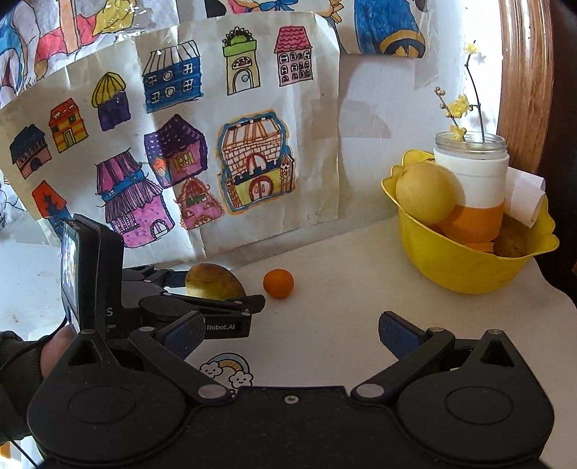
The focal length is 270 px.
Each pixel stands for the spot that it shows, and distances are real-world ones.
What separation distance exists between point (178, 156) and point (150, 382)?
0.227m

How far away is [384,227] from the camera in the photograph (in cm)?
35.9

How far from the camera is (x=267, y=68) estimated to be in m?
0.210

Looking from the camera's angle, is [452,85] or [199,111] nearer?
[199,111]

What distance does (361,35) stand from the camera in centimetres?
20.9

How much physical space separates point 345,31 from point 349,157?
0.150 metres

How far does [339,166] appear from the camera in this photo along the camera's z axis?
12.04 inches

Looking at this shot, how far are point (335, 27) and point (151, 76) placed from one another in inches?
7.12

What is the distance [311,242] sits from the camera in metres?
0.356

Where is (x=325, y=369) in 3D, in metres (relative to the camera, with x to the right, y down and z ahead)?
(0.032, 0.110, 0.229)

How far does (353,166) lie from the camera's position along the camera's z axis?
0.313 metres

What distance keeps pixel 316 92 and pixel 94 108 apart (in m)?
0.217

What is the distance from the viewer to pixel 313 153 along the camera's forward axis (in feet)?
0.922

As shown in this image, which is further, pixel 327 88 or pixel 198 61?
pixel 327 88

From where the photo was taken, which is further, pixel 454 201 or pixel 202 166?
pixel 202 166

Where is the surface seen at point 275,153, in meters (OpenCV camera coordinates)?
(-0.016, -0.098, 0.267)

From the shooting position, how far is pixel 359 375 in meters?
0.220

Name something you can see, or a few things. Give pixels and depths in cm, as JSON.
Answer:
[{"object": "white jar", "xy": [472, 180], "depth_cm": 19.9}, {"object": "rainbow sticker", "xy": [227, 367], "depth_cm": 24.2}, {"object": "orange", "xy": [277, 283], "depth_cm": 28.9}, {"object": "mango", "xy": [214, 281], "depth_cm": 26.8}, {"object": "yellow bowl", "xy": [465, 267], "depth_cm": 21.2}]
